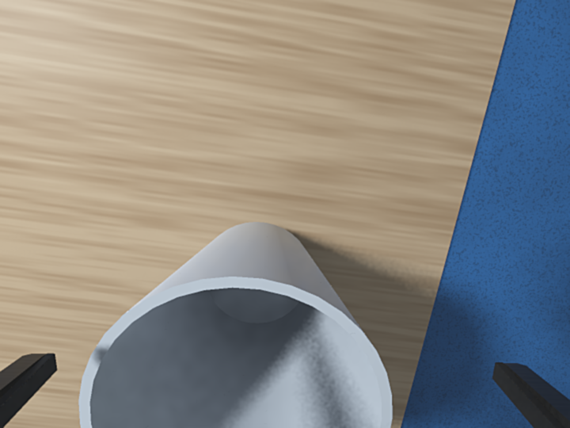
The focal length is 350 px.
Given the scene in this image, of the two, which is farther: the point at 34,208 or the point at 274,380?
the point at 34,208

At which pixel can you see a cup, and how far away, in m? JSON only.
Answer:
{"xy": [238, 347], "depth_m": 0.180}

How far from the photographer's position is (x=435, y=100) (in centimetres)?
17.7

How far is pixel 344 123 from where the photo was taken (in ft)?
0.585

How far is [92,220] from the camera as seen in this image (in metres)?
0.188

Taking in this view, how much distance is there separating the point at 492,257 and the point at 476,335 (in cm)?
5.0

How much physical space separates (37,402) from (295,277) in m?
0.214

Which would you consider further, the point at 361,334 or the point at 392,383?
the point at 392,383

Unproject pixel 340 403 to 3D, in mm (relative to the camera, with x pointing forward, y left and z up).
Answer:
(127, -20, -68)

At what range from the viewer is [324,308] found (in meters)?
0.092

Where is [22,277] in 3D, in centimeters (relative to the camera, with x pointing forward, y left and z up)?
(19.4, 14.5, -3.5)

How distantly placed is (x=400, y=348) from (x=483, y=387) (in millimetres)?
63

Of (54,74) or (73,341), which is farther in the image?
(73,341)

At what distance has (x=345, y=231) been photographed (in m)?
0.192

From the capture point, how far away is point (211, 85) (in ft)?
0.566

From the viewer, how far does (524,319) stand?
210 mm

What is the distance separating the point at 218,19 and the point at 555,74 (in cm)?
16.9

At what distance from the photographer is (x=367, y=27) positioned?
16.8cm
